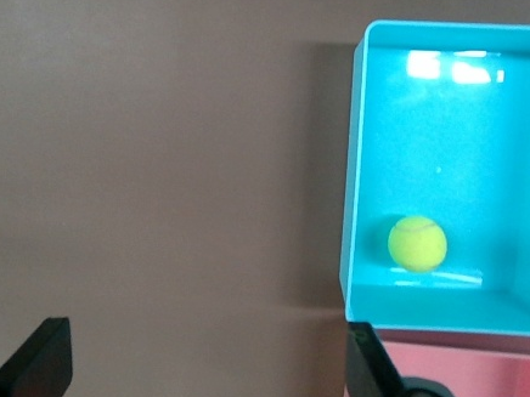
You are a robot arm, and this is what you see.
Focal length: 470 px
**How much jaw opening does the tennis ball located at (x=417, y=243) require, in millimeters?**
64

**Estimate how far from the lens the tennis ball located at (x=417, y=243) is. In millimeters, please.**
532

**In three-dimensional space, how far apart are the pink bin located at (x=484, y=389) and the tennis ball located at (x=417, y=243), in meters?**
0.240

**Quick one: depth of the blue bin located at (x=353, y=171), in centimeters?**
51.1

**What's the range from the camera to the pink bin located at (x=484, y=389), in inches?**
23.6

